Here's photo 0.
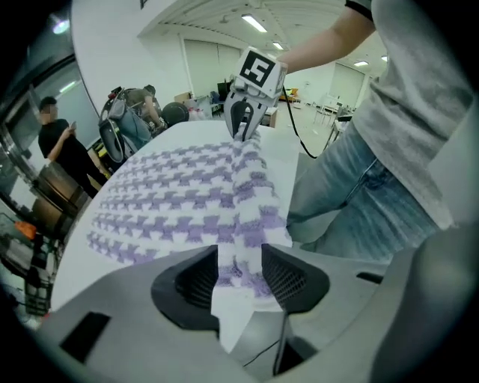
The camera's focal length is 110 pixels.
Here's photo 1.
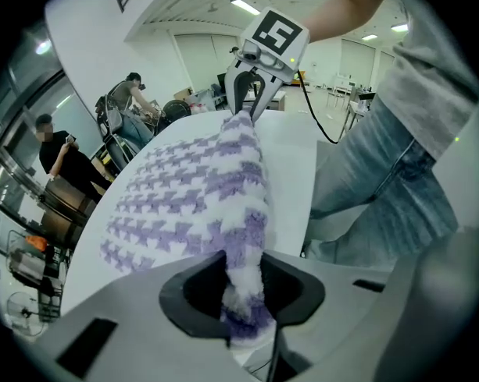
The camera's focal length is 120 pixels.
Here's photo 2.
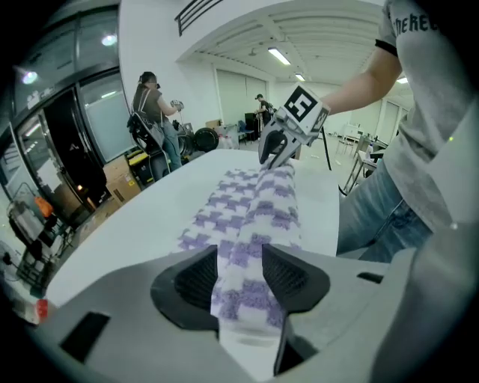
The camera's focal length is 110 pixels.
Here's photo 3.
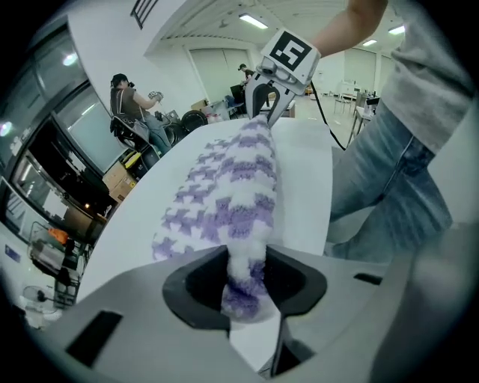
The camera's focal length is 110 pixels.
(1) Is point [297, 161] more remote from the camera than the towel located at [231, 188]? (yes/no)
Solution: Yes.
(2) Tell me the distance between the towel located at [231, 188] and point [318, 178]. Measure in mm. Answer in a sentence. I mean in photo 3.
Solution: The segment joining the towel located at [231, 188] and point [318, 178] has a length of 140 mm.
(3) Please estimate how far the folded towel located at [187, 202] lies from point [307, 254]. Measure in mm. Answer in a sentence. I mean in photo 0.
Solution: Between the folded towel located at [187, 202] and point [307, 254], the distance is 187 mm.
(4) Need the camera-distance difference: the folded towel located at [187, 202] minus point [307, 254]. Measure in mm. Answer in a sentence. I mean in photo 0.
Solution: The offset in depth of the folded towel located at [187, 202] relative to point [307, 254] is 113 mm.
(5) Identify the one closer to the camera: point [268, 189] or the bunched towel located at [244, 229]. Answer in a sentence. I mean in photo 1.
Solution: The nearer to the camera, of point [268, 189] and the bunched towel located at [244, 229], is the bunched towel located at [244, 229].
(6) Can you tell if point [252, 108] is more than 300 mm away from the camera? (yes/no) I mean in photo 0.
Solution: No.
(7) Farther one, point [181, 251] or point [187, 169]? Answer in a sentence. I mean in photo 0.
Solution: Of point [181, 251] and point [187, 169], the one with the larger depth is point [187, 169].
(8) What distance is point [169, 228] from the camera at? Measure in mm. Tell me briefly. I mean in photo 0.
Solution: From the lens, point [169, 228] is about 160 mm away.
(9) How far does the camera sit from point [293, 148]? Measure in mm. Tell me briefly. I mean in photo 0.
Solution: In camera coordinates, point [293, 148] has a depth of 283 mm.
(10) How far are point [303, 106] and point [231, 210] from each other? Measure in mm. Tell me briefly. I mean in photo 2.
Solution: distance from point [303, 106] to point [231, 210] is roughly 241 mm
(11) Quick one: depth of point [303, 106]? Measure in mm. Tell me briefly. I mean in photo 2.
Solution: Point [303, 106] is at a depth of 156 mm.
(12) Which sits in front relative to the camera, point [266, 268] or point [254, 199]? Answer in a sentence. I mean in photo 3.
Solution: From the camera's viewpoint, the closer of point [266, 268] and point [254, 199] is point [266, 268].
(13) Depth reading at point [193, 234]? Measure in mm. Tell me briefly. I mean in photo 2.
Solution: Measured from the camera, point [193, 234] is 193 mm away.
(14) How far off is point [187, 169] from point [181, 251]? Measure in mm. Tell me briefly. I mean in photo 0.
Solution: From point [181, 251] to point [187, 169] it is 172 mm.
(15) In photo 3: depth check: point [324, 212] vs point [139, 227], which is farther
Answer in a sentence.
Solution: Comparing point [139, 227] and point [324, 212], the more distant object is point [139, 227].
